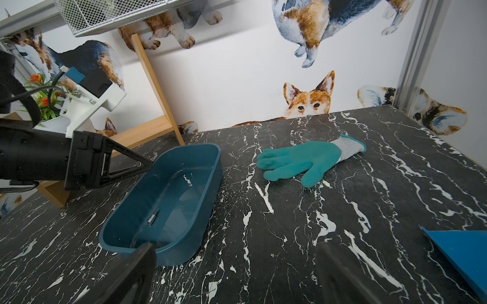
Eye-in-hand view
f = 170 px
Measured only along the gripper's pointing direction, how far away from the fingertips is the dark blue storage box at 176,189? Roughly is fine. around 266 millimeters
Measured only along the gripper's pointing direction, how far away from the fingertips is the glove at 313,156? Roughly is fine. around 262 millimeters
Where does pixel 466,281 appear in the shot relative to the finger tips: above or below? below
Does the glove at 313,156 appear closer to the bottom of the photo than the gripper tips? no
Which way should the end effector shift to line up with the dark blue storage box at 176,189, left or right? left
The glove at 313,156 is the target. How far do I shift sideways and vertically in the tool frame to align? 163 millimeters to the right / 80 millimeters down
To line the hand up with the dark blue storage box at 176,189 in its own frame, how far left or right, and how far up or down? 146 millimeters to the left / 165 millimeters down
